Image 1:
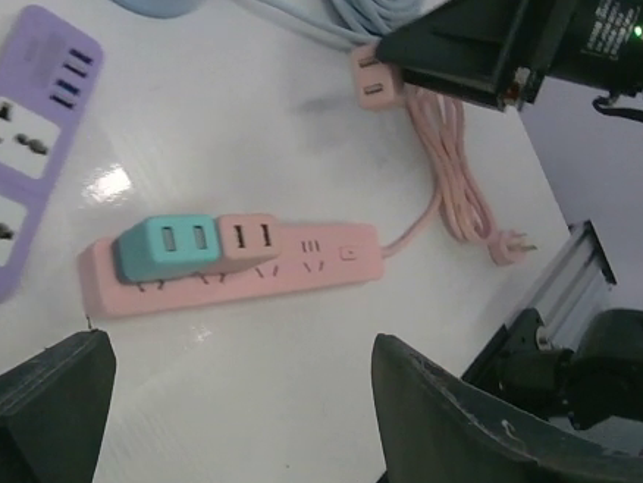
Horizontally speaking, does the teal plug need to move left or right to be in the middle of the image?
right
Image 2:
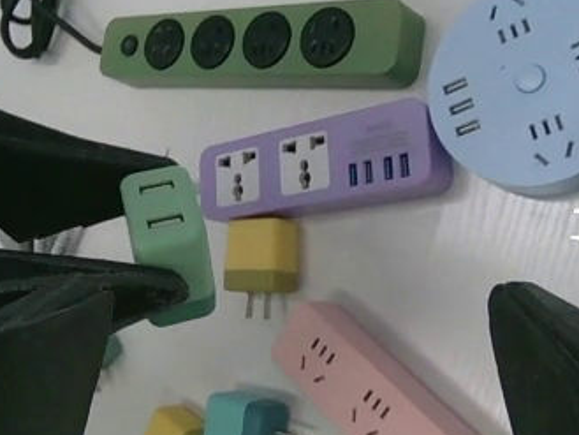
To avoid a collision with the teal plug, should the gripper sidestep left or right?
right
